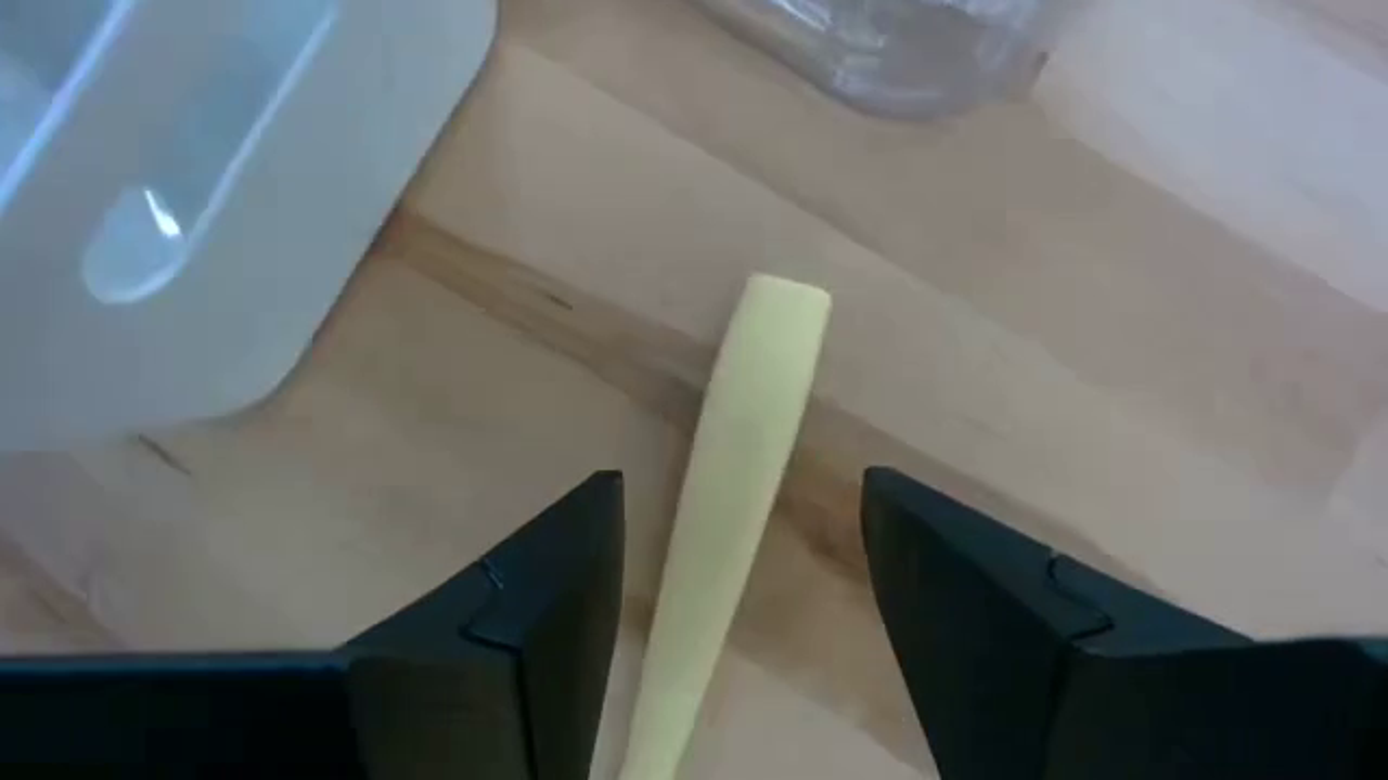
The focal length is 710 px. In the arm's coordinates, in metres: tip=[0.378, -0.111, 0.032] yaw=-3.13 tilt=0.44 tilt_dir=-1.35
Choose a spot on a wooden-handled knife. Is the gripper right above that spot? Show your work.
Wooden-handled knife: pixel (727, 499)
Spot straight below the gripper: (761, 490)
Gap right in the image: about -0.007 m
Gap up in the image: about -0.002 m
Image right, in the arm's axes = (cos(yaw), sin(yaw)) = (cos(-3.13), sin(-3.13)) = (-1.000, -0.012)
Image up, in the arm's axes = (-sin(yaw), cos(yaw)) = (0.012, -1.000)
Move = gap right * image right + gap up * image up = -0.007 * (-1.000, -0.012) + (-0.002) * (0.012, -1.000) = (0.007, 0.002) m
New position = tip + move = (0.378, -0.111) + (0.007, 0.002) = (0.385, -0.109) m
Length of the move = sqrt(0.007^2 + 0.002^2) = 0.007 m
Lined up (within 0.02 m)? 0.007 < 0.02, so yes
